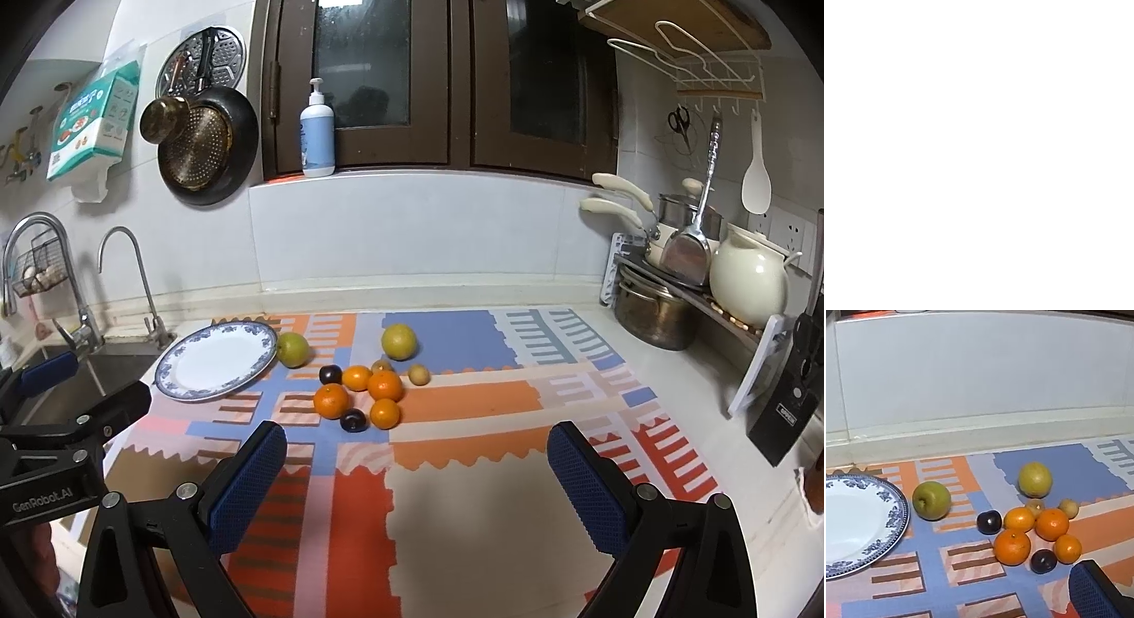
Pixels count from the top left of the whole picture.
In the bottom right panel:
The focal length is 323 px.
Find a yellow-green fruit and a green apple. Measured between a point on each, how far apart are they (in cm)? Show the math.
Yellow-green fruit: pixel (1034, 480), depth ≈ 42.3 cm
Green apple: pixel (932, 500), depth ≈ 39.1 cm
Offset across the image ≈ 14.0 cm
Depth offset = 42.3 − 39.1 = 3.2 cm
Straight-line distance = √(offset across the image² + depth offset²) = √(14.0² + 3.2²) = 14.4 cm
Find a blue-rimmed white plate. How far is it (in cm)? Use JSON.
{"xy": [830, 523], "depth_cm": 40.5}
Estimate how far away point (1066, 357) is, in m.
0.55
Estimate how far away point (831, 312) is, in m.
0.43
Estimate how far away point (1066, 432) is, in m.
0.60
